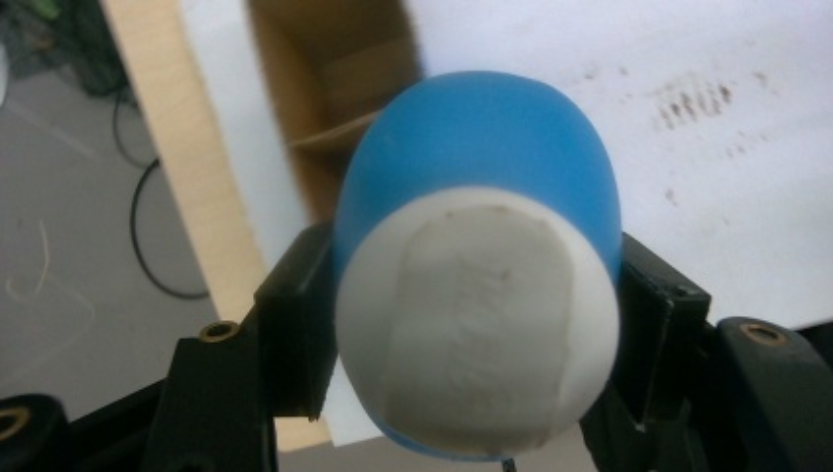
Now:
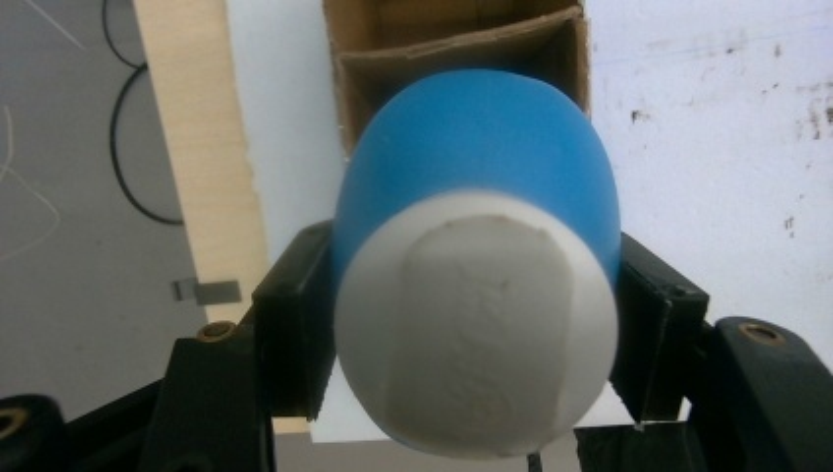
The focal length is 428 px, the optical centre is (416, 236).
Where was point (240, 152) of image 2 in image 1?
[242, 219]
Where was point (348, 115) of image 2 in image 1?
[301, 178]
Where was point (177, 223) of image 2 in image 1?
[202, 295]
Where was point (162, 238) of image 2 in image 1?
[189, 314]
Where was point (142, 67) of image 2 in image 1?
[151, 167]
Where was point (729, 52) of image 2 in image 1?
[591, 77]
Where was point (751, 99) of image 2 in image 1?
[616, 108]
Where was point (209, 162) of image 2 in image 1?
[219, 231]
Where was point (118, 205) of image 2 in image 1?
[145, 290]
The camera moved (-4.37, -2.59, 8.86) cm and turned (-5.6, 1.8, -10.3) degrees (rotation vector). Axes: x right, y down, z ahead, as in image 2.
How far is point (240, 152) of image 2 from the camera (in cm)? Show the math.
In image 1: (242, 219)
Lens distortion: small
Corrected for the turn = (242, 219) rotated by (5.6, -1.8, 10.3) degrees = (234, 143)
Disparity in y = 143 - 152 = -9 px, too small to triangulate
Depth ≈ 36.4 cm
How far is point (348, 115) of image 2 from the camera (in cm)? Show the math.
In image 1: (301, 178)
Lens distortion: small
Corrected for the turn = (301, 178) rotated by (5.6, -1.8, 10.3) degrees = (300, 113)
Disparity in x = 300 - 348 = -48 px
Pixels from centre = 300 - 416 = -116 px
Depth = (focal length * move right - pixels from centre * move ahead) / disparity = (428 * (-4.37) - (-116) * 8.86) / (-48) = (-1870.36 - (-1027.76)) / (-48) = -842.6 / (-48) = 17.6 cm
